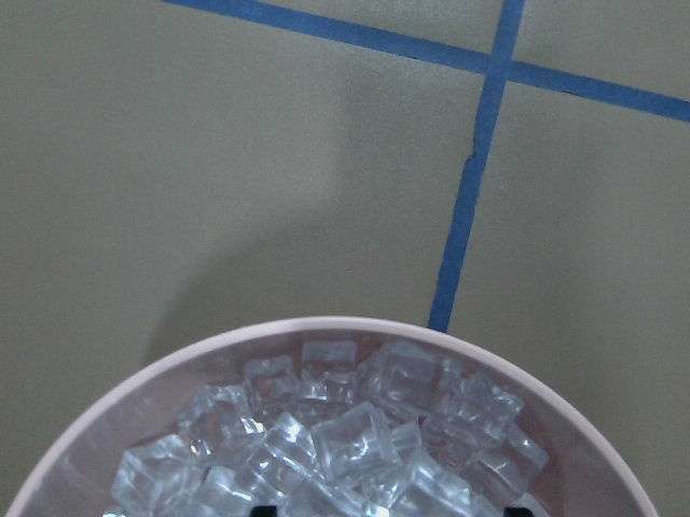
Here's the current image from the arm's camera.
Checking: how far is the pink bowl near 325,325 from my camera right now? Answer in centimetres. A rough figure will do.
14 centimetres
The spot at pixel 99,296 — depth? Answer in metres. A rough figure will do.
0.23 metres
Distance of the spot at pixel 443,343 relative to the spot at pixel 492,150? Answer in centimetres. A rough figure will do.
13 centimetres
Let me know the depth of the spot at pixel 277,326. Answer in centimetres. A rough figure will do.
14 centimetres
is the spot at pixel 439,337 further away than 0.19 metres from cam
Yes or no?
no
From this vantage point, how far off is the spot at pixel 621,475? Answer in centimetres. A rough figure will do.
14 centimetres
